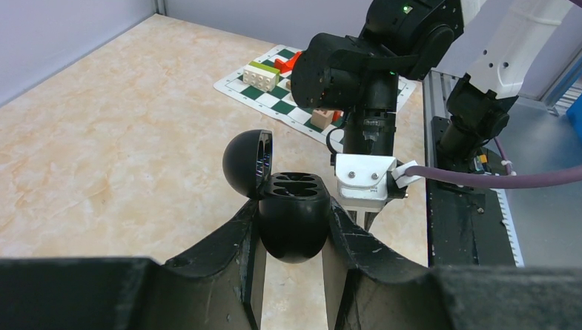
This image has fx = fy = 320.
From the camera's point of view, which is nearer: the spot at pixel (275, 295) or the spot at pixel (184, 67)?
Answer: The spot at pixel (275, 295)
Which is more close to camera, the spot at pixel (242, 5) or the spot at pixel (131, 184)?
Answer: The spot at pixel (131, 184)
Give the depth of the spot at pixel (287, 225) relative to the camera.
Answer: Approximately 9.9 centimeters
I'd like the distance from the camera to the spot at pixel (74, 106).
Answer: Approximately 55.0 centimeters
What's the distance from my viewpoint to the spot at pixel (578, 281)?
Answer: Approximately 3.3 centimeters
The spot at pixel (131, 184) is how far from the spot at pixel (242, 5)?
Answer: Approximately 57.6 centimeters
